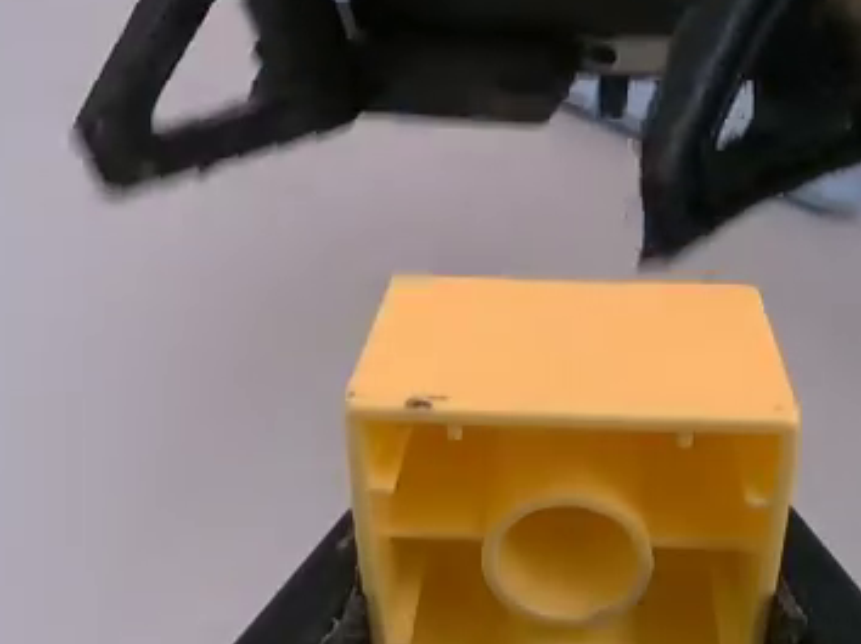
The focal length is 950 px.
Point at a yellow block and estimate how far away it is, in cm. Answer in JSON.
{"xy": [572, 450], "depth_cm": 7.4}
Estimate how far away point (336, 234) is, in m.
0.399
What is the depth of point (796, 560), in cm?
7.7
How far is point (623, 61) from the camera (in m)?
0.200
